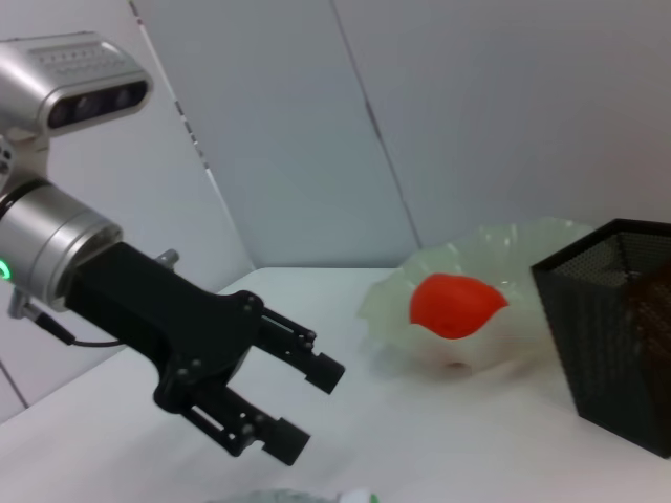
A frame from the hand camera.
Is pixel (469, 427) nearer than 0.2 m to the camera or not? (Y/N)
N
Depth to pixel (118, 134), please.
966 mm
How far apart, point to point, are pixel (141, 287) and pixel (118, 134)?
674 mm
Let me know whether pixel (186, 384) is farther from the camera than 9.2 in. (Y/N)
Y
